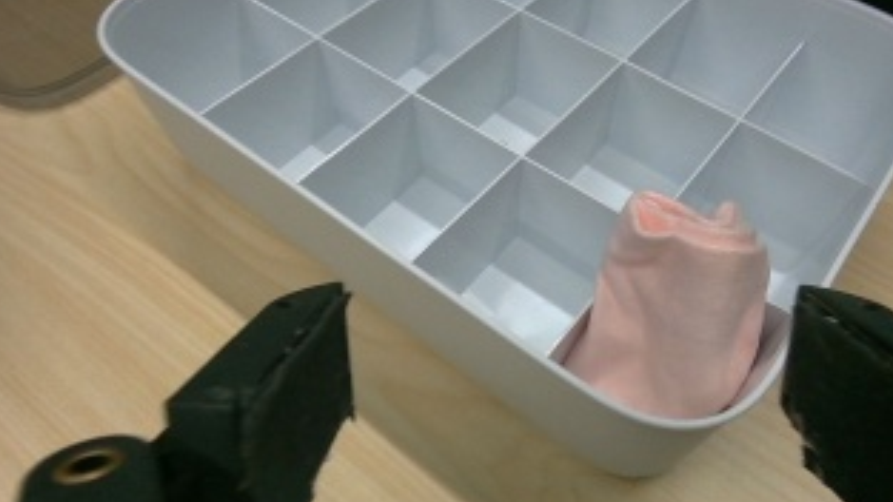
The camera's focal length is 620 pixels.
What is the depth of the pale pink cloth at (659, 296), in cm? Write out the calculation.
Physical span ≈ 5.5 cm
Edge pixels: (600, 275), (757, 333)
Span in pixels = √((757 − 600)² + (333 − 275)²) = 167 px
Distance = focal length × physical span ÷ span in pixels = 620 × 5.5 ÷ 167 = 20.4 cm
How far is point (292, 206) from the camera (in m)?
0.240
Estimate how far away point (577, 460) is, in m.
0.248
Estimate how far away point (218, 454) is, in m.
0.063
